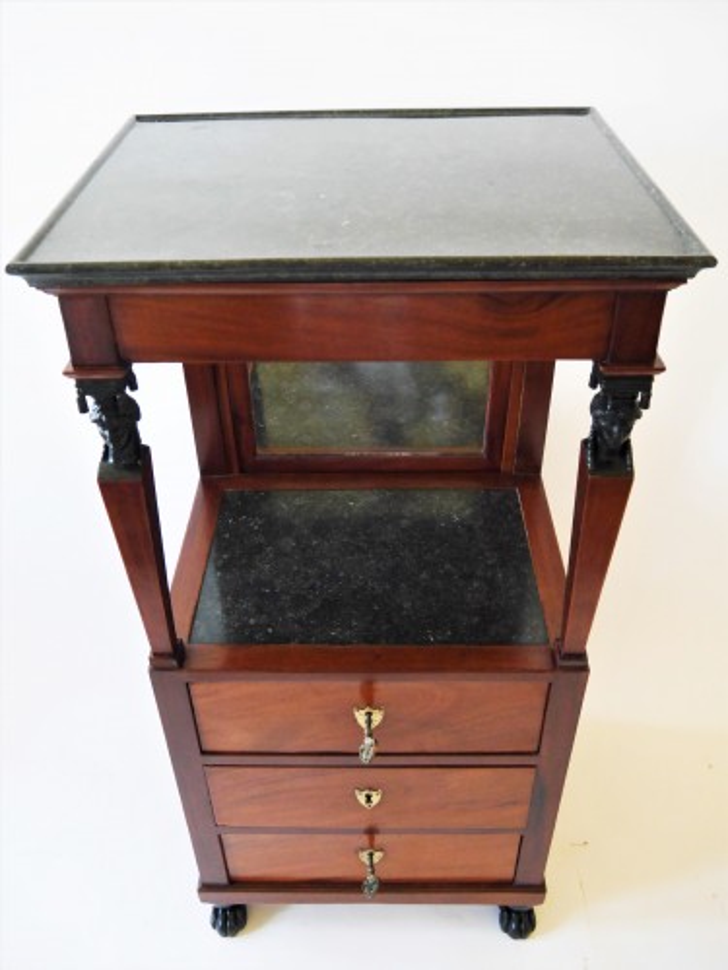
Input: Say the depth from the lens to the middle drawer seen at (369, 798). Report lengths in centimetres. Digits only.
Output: 153.9
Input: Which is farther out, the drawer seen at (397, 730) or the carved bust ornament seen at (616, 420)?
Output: drawer
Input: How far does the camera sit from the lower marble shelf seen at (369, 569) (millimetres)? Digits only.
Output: 1560
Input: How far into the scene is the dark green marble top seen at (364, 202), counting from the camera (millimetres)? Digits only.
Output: 1270
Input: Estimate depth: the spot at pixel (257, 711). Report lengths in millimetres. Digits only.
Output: 1479
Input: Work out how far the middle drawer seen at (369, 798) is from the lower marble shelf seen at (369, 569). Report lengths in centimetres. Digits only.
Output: 24.2
